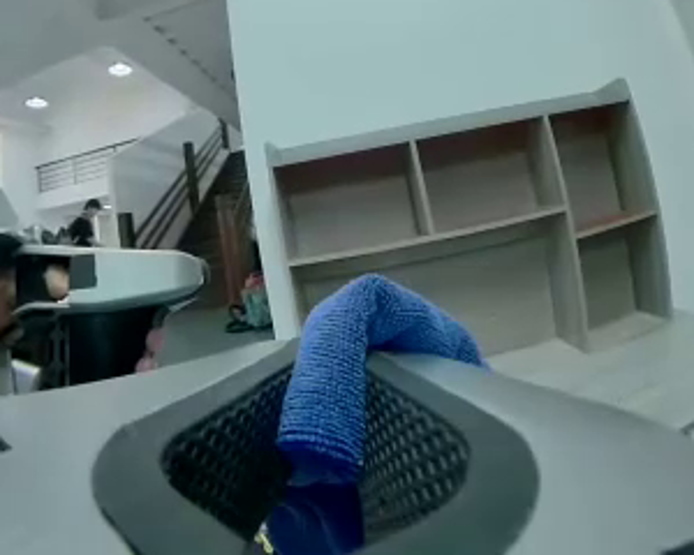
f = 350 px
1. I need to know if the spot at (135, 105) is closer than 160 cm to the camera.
no
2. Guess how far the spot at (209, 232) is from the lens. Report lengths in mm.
4303 mm
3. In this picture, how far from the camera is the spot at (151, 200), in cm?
405 cm
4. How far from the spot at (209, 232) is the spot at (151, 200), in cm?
88 cm
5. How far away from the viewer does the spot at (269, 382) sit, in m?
0.10 m
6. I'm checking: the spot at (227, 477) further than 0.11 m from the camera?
no
